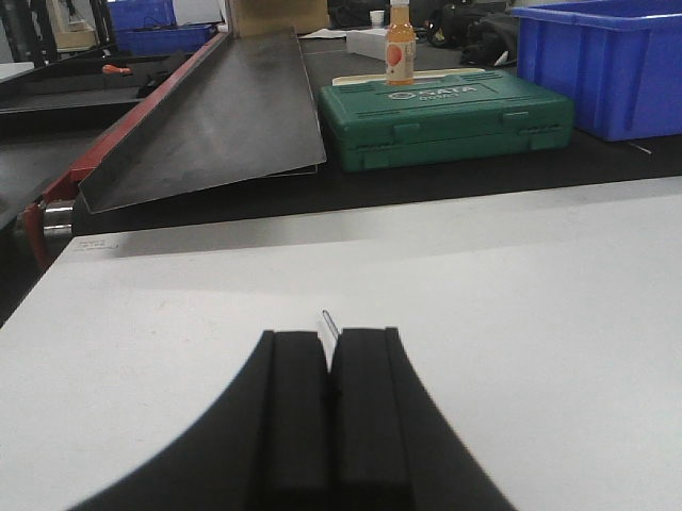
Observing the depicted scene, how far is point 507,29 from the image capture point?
1.41m

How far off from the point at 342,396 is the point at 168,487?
1.30 inches

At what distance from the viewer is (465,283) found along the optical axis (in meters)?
0.54

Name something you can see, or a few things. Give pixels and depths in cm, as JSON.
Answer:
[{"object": "thin silver pin", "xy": [331, 323], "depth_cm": 48.6}]

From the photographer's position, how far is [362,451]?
7.8 cm

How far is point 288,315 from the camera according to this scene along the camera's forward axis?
51.0 centimetres

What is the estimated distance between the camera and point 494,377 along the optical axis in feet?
1.36

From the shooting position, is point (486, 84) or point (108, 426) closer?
point (108, 426)

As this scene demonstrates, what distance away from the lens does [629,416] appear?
0.37 m

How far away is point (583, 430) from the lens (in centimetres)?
36.1

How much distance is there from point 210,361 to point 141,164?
1.445 ft

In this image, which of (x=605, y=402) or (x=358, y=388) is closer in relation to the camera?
(x=358, y=388)

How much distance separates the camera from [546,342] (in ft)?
1.48

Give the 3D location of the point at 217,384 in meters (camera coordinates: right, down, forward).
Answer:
(-0.090, 0.123, 0.426)

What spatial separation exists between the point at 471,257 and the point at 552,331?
145 millimetres

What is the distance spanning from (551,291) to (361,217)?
0.27 metres

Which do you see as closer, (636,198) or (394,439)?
(394,439)

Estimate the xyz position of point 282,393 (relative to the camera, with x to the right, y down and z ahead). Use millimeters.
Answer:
(-8, 29, 95)
